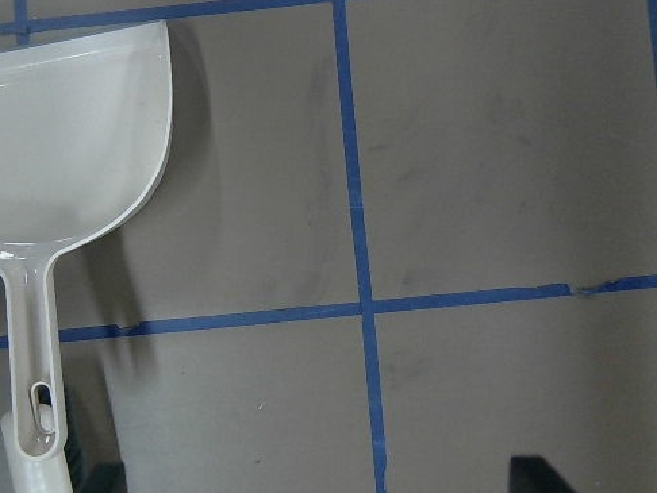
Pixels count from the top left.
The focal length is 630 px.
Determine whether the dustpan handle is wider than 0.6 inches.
yes
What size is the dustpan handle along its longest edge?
4.9 inches
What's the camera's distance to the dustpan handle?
16.2 inches
